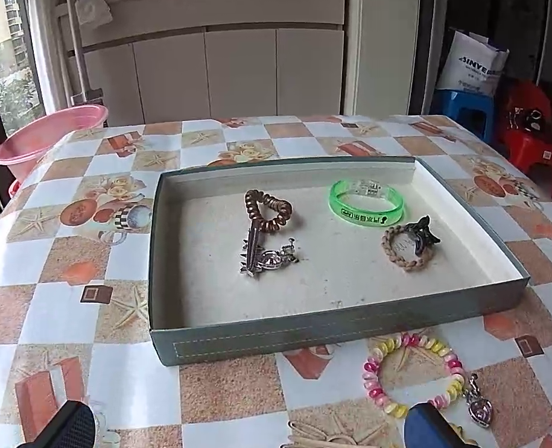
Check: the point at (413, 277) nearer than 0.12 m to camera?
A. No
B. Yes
A. No
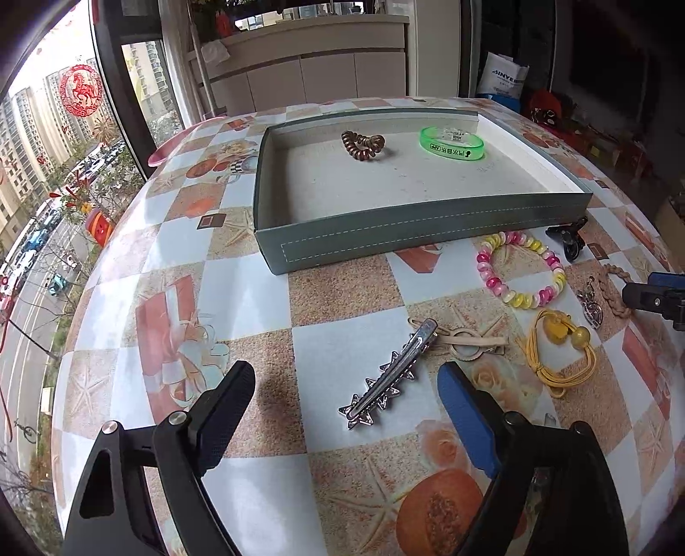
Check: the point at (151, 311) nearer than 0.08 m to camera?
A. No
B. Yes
A. No
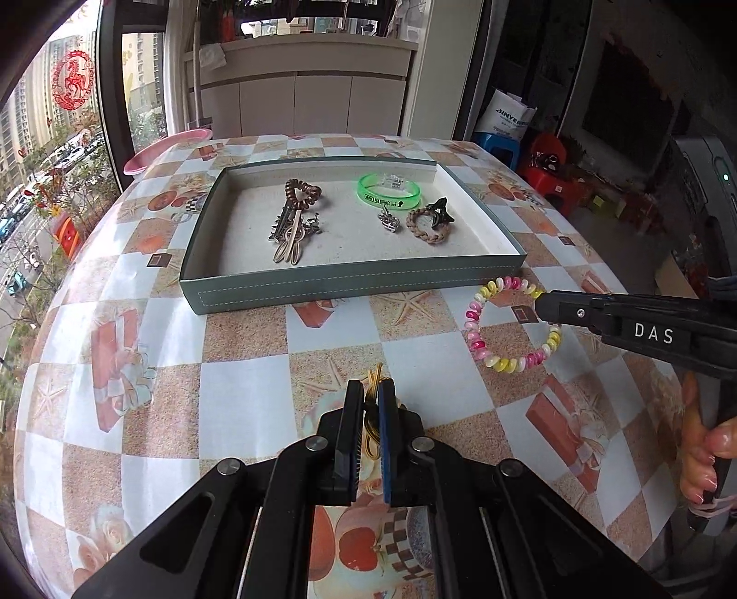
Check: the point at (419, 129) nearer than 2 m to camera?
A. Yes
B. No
A. Yes
